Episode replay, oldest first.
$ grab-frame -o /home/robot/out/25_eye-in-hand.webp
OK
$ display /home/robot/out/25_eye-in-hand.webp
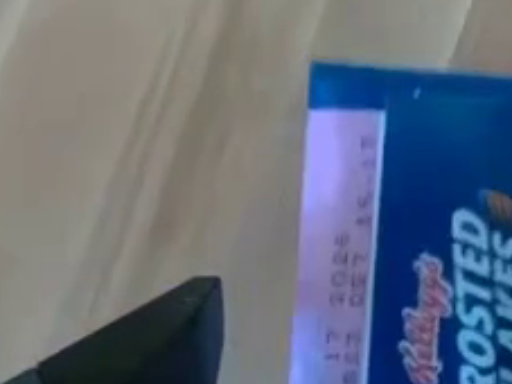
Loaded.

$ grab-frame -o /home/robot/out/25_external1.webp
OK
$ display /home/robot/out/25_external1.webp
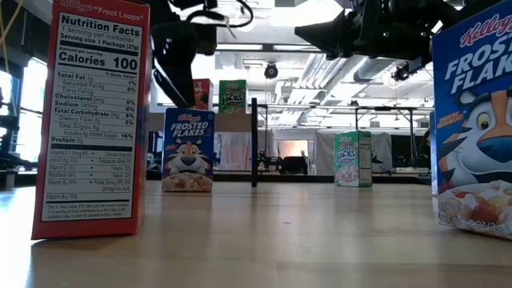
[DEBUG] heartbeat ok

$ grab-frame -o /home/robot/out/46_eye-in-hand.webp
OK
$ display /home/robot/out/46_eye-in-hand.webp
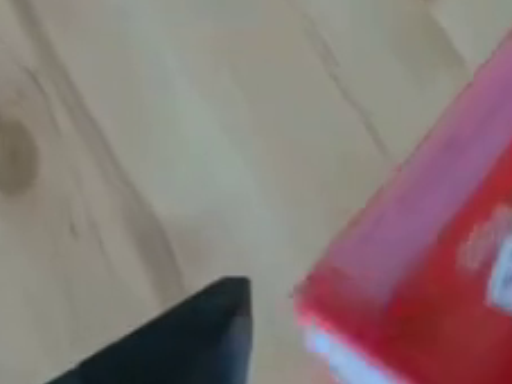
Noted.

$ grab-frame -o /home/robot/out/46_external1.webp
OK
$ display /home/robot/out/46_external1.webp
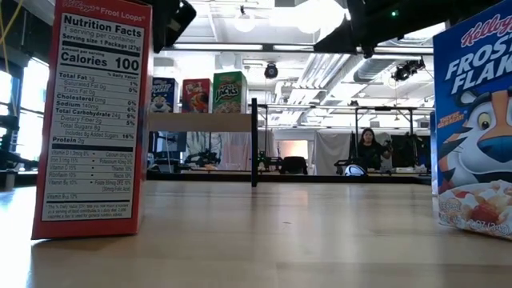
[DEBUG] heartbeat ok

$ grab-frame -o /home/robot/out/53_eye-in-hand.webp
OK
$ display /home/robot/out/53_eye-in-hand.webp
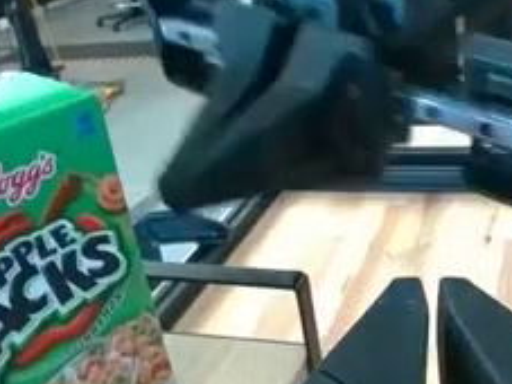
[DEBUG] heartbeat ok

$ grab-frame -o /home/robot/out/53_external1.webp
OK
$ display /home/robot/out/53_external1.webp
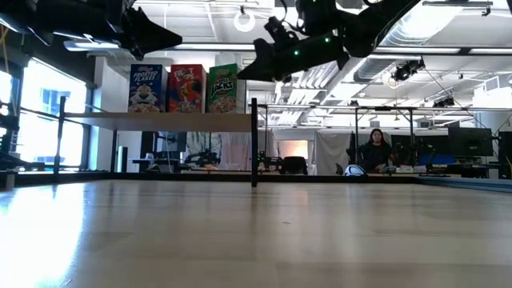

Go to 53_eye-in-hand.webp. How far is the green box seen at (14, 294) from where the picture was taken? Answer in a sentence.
The depth at the green box seen at (14, 294) is 8.4 inches.
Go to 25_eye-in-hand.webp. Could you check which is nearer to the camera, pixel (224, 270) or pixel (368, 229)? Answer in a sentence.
Pixel (224, 270) and pixel (368, 229) differ in depth, and the closer of them is pixel (368, 229).
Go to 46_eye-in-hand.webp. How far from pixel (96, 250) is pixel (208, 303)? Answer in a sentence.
The straight-line distance between pixel (208, 303) and pixel (96, 250) is 6.4 inches.
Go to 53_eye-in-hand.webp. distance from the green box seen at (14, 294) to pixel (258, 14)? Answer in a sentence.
The real-world distance between the green box seen at (14, 294) and pixel (258, 14) is approximately 5.0 inches.
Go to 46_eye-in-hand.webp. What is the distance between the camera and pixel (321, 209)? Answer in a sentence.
Along the camera's viewing axis, pixel (321, 209) is 9.7 inches out.
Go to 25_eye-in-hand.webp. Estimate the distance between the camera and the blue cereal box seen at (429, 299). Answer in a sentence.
In camera coordinates, the blue cereal box seen at (429, 299) has a depth of 4.1 inches.
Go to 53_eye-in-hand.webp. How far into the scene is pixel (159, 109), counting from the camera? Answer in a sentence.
The estimated depth of pixel (159, 109) from the camera is 168.0 inches.
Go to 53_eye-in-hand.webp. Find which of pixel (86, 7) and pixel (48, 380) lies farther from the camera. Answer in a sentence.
Measured from the camera, the farther of pixel (86, 7) and pixel (48, 380) is pixel (86, 7).
